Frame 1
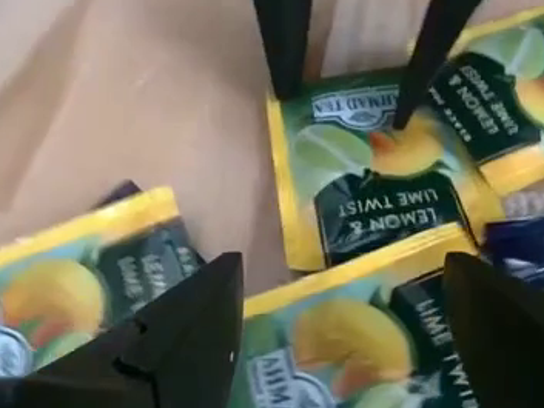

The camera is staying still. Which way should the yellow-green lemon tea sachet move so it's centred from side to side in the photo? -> Left
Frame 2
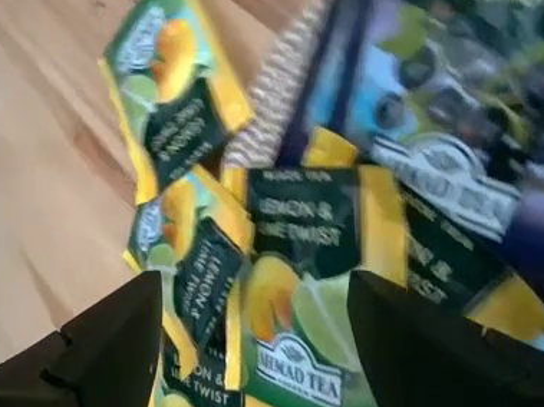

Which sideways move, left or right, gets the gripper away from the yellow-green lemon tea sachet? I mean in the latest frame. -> Right
